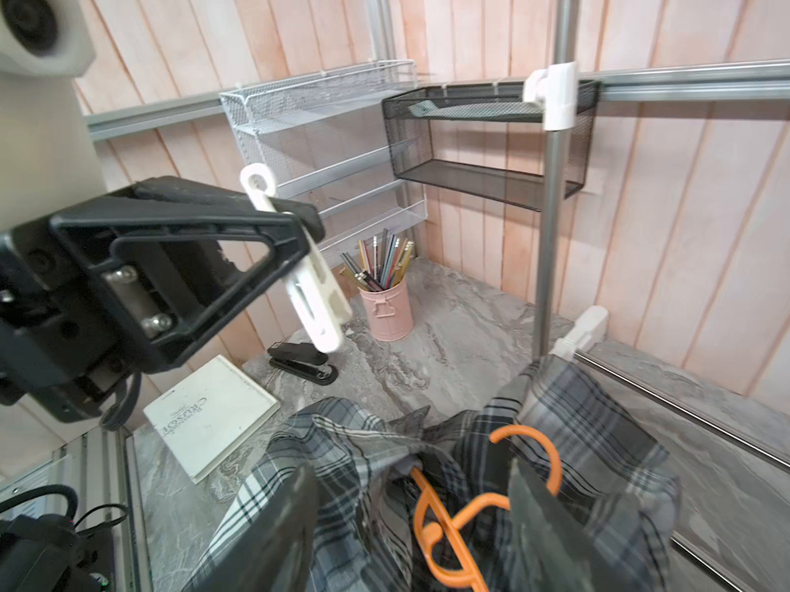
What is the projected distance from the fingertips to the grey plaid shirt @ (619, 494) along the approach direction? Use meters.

0.092

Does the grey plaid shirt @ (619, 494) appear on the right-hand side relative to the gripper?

Yes.

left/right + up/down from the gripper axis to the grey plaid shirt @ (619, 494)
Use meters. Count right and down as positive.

0.147, 0.141

